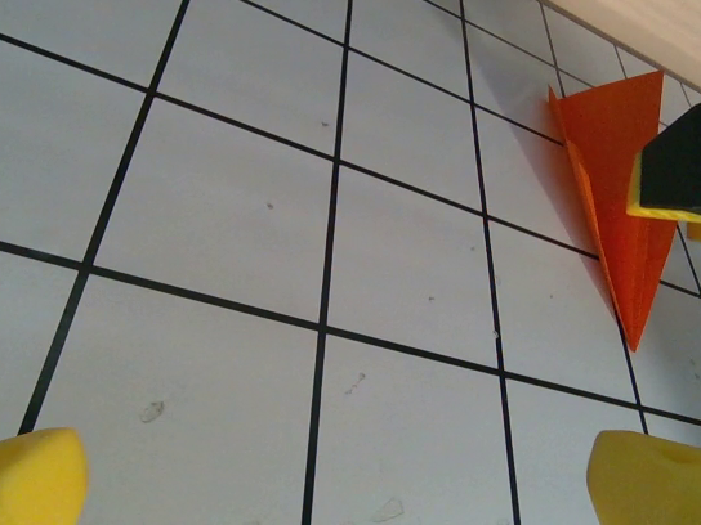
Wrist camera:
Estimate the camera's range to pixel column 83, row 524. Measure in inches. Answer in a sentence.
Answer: The range from the camera to pixel column 83, row 524 is 6.0 in.
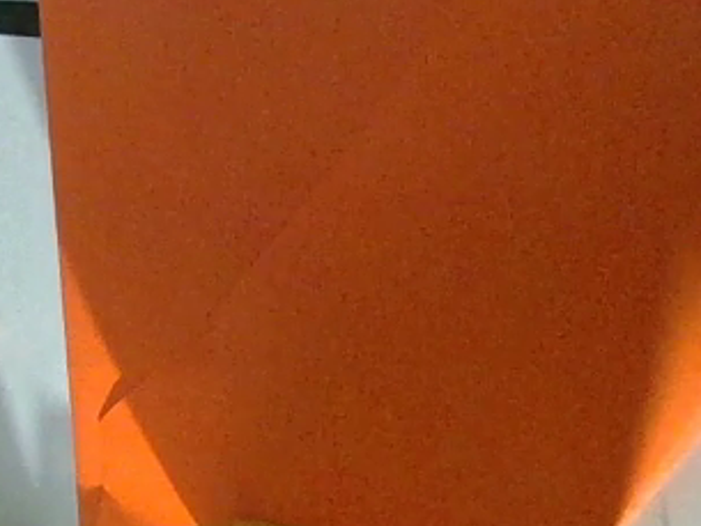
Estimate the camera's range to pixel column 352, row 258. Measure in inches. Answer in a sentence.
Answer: The range from the camera to pixel column 352, row 258 is 2.9 in.
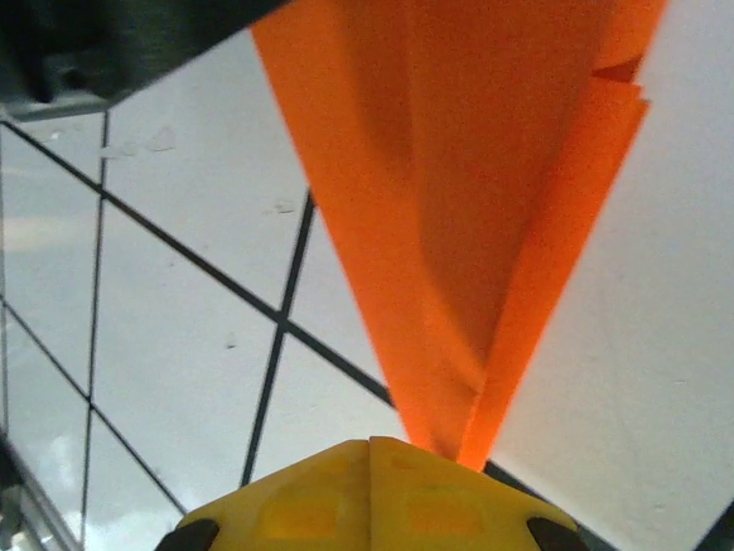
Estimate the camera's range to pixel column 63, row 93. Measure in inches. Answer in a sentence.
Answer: The range from the camera to pixel column 63, row 93 is 2.8 in.
